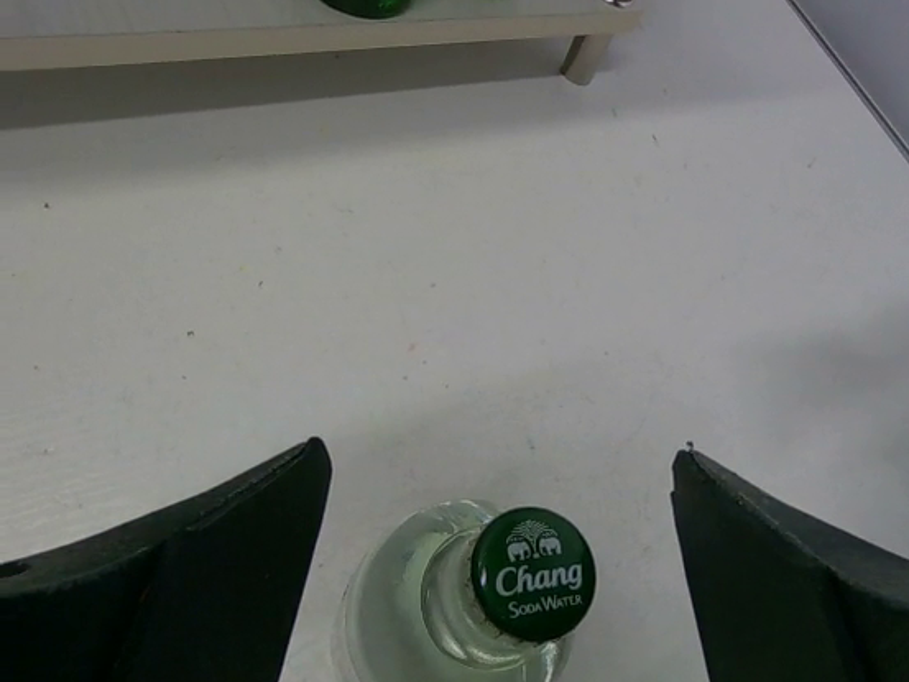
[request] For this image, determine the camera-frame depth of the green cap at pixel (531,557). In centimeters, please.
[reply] 13.1
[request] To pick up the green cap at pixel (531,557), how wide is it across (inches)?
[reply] 1.0
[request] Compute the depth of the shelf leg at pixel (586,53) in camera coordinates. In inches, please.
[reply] 17.7
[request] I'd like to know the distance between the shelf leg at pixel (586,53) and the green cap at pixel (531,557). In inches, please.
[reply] 16.5
